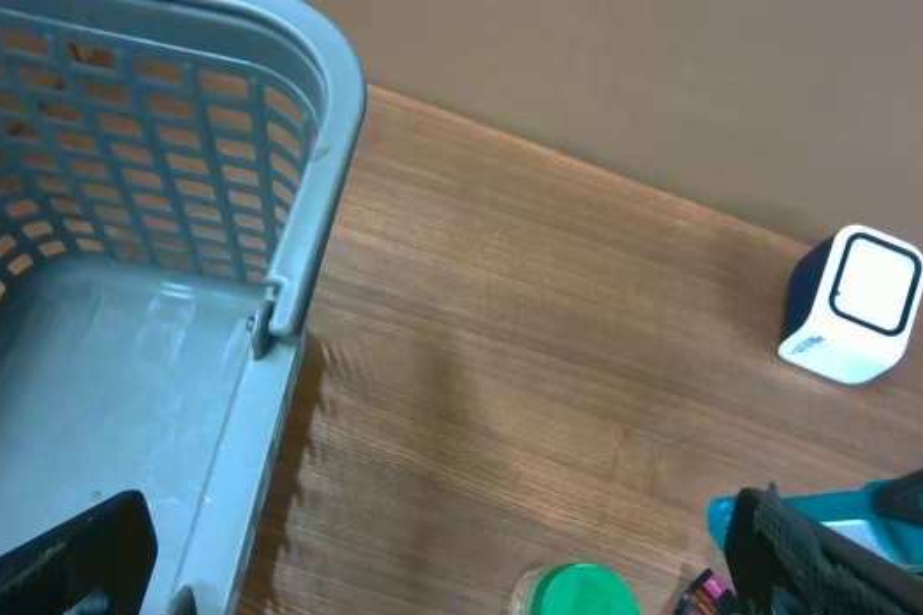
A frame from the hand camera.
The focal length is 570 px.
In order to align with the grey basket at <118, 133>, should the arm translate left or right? Left.
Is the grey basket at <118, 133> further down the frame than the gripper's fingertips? No.
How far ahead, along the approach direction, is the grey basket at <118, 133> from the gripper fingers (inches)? Roughly 11.0 in.
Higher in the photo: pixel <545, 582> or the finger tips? The finger tips.
